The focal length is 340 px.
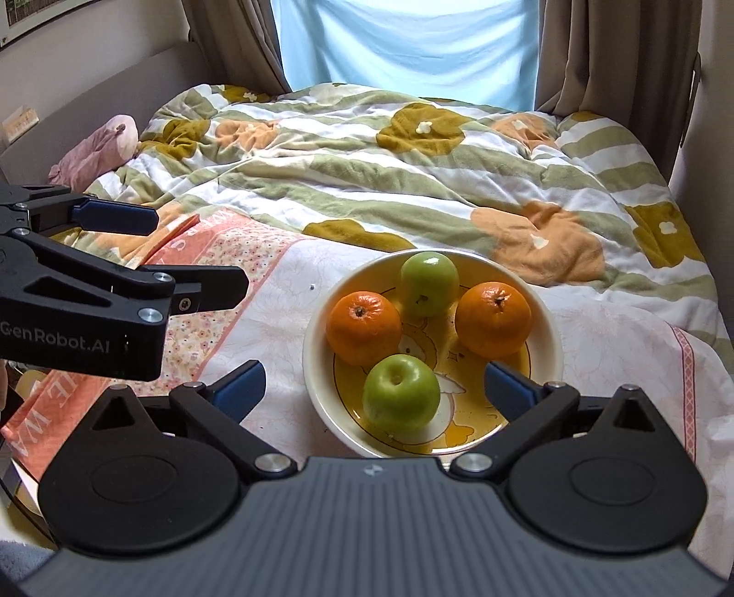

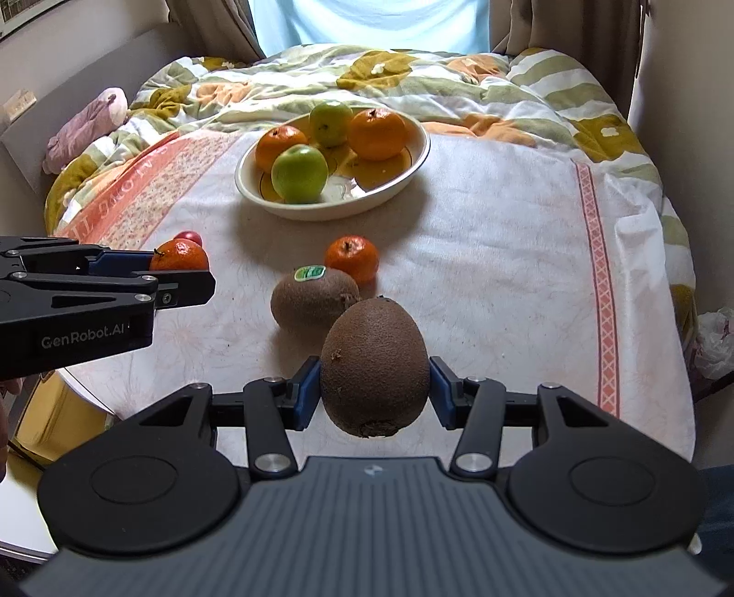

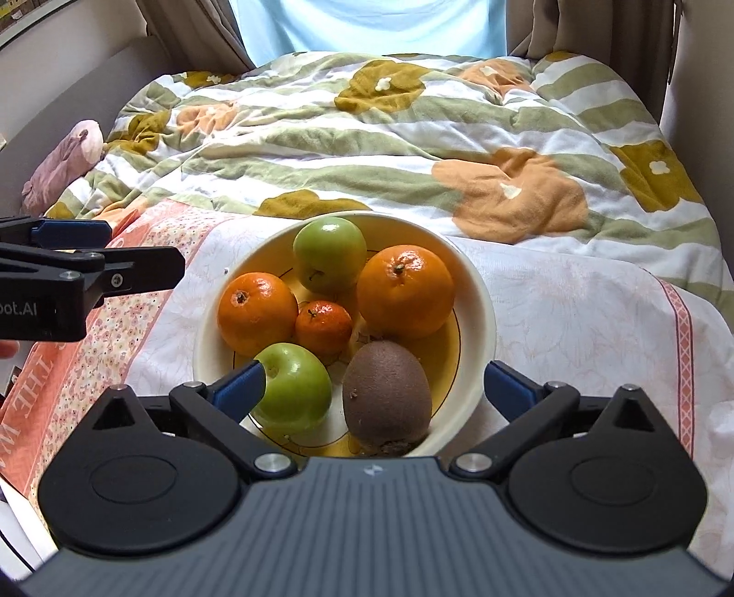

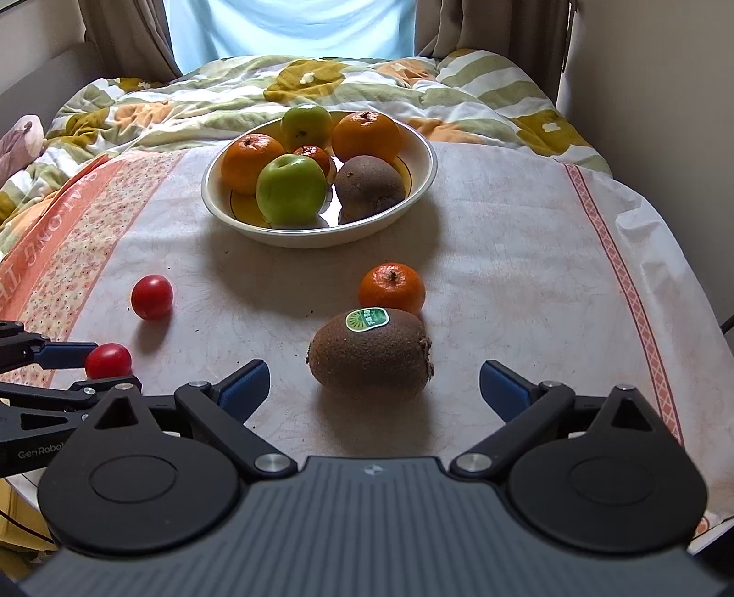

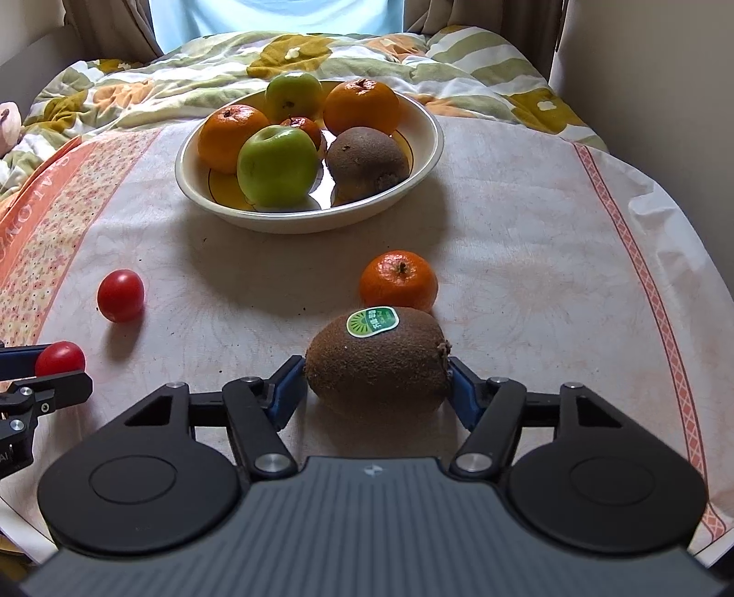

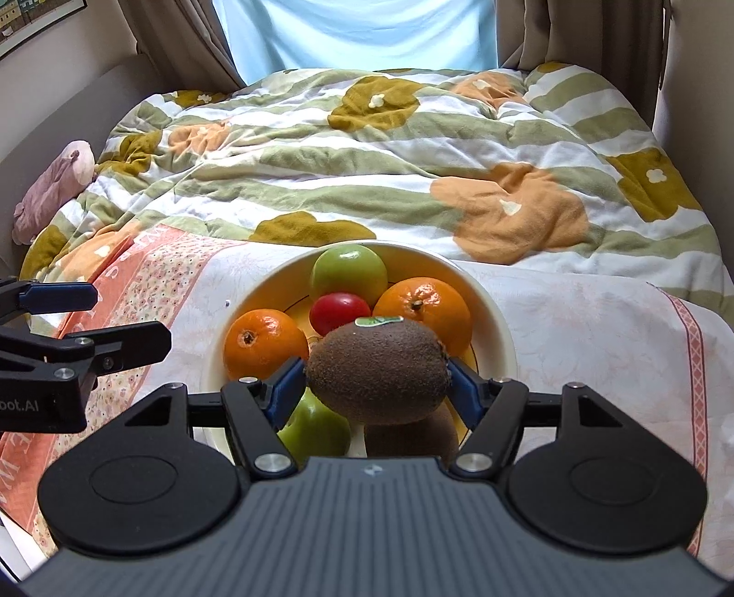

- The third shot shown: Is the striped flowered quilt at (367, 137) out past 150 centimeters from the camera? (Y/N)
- N
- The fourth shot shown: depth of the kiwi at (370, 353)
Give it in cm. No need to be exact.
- The distance from the camera to the kiwi at (370, 353) is 11 centimeters.
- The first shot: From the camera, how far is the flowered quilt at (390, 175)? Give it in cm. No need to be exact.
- The flowered quilt at (390, 175) has a depth from the camera of 77 centimeters.
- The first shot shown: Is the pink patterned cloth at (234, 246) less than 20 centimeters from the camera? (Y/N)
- N
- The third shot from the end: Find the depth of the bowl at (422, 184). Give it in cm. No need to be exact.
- The distance from the camera to the bowl at (422, 184) is 25 centimeters.
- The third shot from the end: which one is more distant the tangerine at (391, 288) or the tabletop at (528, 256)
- Between the tabletop at (528, 256) and the tangerine at (391, 288), the one that lies farther from the camera is the tabletop.
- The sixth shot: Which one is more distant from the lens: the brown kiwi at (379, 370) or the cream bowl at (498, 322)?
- In terms of distance to the camera, between the brown kiwi at (379, 370) and the cream bowl at (498, 322) the larger belongs to the cream bowl.
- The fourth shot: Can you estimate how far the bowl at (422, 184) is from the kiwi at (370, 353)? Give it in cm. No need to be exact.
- Straight-line distance, the kiwi at (370, 353) to the bowl at (422, 184): 17 centimeters.
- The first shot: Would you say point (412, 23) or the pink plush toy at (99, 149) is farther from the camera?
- Of point (412, 23) and the pink plush toy at (99, 149), the one sitting further away is point (412, 23).
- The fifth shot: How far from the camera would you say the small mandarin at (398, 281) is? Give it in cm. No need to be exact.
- Seen from the camera, the small mandarin at (398, 281) lies at a depth of 16 centimeters.
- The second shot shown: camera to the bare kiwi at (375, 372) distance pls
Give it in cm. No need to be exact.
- The depth of the bare kiwi at (375, 372) is 12 centimeters.
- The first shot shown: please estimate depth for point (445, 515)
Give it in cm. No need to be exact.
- Point (445, 515) is at a depth of 4 centimeters.
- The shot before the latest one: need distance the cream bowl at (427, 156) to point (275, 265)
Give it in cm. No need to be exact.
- Between the cream bowl at (427, 156) and point (275, 265), the distance is 12 centimeters.
